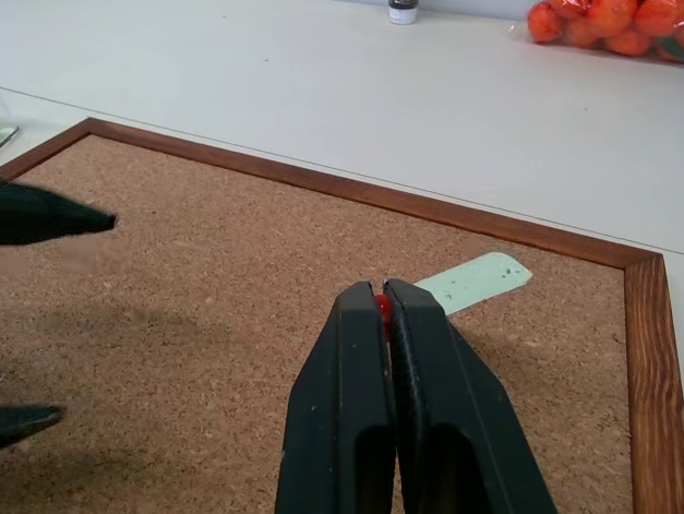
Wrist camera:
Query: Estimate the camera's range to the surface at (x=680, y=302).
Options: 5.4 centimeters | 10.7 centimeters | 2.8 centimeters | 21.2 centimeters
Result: 21.2 centimeters
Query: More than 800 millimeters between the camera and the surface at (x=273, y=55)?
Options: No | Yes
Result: No
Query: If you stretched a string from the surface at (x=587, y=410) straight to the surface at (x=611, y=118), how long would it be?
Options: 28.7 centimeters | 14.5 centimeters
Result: 28.7 centimeters
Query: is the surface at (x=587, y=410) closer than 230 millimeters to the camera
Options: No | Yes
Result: Yes
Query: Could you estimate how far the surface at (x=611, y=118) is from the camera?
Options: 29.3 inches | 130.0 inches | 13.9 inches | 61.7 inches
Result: 13.9 inches
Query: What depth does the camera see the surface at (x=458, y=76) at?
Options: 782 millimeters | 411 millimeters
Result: 411 millimeters
